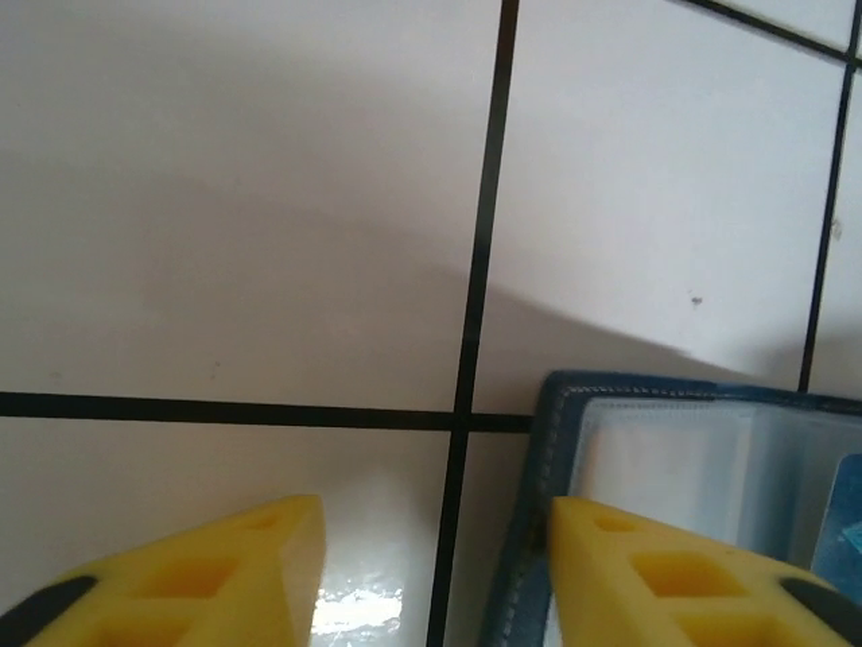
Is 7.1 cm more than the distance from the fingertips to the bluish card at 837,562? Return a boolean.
False

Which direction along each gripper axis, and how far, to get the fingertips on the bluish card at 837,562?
Right: 9.5 cm, down: 3.3 cm and forward: 1.9 cm

